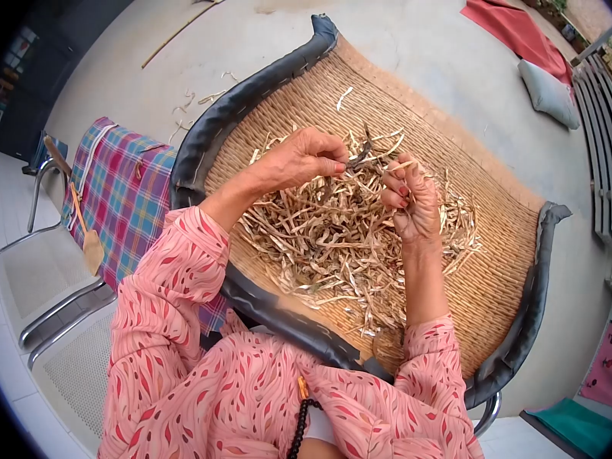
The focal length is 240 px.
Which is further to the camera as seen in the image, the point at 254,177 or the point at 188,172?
the point at 188,172

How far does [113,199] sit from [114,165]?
4.37 inches

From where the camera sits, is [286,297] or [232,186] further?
[286,297]

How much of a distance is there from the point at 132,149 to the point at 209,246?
605 mm

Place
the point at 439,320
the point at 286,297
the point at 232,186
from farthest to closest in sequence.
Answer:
the point at 286,297 > the point at 439,320 > the point at 232,186

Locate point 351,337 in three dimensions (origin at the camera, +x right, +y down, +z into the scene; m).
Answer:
(0.081, 0.198, 0.394)

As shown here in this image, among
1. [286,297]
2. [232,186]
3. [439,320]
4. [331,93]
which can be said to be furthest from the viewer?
[331,93]

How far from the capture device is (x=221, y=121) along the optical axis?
310 mm

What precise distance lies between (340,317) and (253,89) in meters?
0.424

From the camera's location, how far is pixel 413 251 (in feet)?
0.955

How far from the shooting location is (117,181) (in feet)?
1.867

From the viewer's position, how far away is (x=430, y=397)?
199 millimetres

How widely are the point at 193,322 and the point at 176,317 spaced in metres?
0.049

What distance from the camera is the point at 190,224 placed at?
224 millimetres

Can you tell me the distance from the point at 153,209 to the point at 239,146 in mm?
335

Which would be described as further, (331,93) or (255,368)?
(331,93)

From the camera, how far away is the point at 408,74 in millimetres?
912

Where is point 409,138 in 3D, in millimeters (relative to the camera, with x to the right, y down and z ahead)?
(209, -188, 424)

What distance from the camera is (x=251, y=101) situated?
0.343 m

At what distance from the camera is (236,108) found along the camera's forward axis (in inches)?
12.66

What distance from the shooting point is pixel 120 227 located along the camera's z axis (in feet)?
1.848

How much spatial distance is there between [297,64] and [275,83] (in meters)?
0.059

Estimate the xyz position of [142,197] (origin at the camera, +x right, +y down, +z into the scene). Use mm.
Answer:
(-447, -84, 525)
